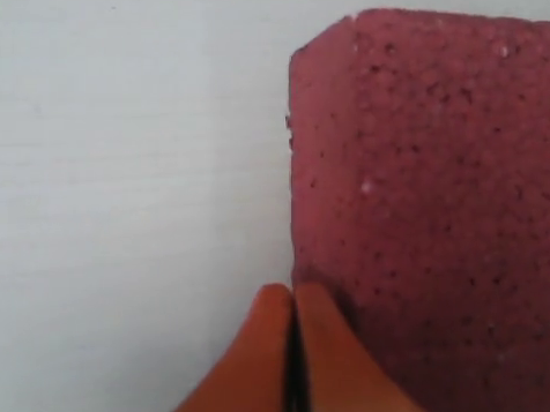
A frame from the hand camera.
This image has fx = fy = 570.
Prompt: Work out which of the spot at (x=169, y=49) and the spot at (x=487, y=371) is closer to the camera.
Response: Looks like the spot at (x=487, y=371).

Prompt: Please estimate how far the spot at (x=186, y=255) lies from the spot at (x=108, y=87). Use cm.
Response: Straight line: 4.7 cm.

Prompt: Along the viewing direction, how far away is the spot at (x=88, y=207), in cm?
Response: About 14.3 cm from the camera.

Prompt: From where this photo was taken, how far away is the spot at (x=186, y=255), in cm?
Response: Roughly 15.0 cm.

Prompt: Which of these is closer to the viewer: the spot at (x=342, y=354) or the spot at (x=108, y=87)?
Response: Looks like the spot at (x=342, y=354).

Prompt: Is the spot at (x=470, y=343) in excess of 5.1 cm from the lens? True or false?
Response: True.

